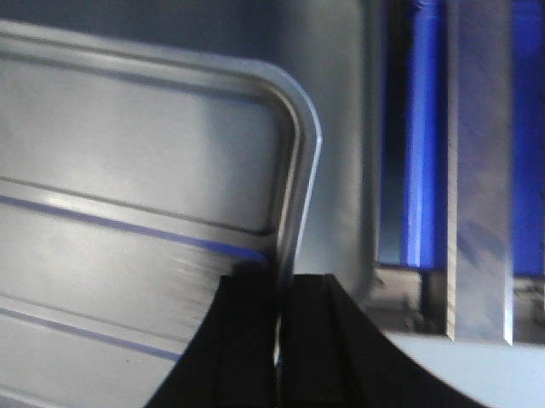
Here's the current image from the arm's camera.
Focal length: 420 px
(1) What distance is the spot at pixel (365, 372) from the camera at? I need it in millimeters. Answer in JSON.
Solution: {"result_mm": 68}
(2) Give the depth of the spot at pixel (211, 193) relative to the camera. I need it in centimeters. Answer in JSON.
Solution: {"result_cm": 13.3}
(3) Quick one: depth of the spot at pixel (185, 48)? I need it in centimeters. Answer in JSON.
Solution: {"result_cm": 23.2}
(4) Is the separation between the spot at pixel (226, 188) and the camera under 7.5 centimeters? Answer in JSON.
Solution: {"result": false}
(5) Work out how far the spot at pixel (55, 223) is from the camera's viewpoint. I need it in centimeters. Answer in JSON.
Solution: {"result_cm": 14.3}
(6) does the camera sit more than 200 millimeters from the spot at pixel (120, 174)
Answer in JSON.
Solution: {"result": false}
